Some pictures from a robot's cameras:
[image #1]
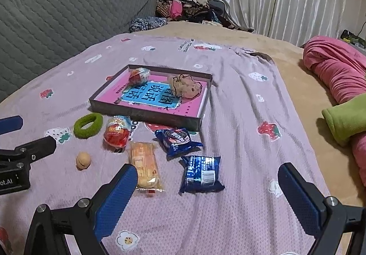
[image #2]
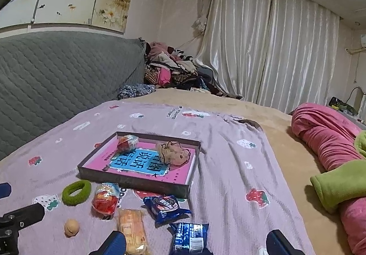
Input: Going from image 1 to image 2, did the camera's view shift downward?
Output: no
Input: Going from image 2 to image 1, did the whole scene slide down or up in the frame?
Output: up
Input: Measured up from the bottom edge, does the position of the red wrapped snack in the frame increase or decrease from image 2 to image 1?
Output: increase
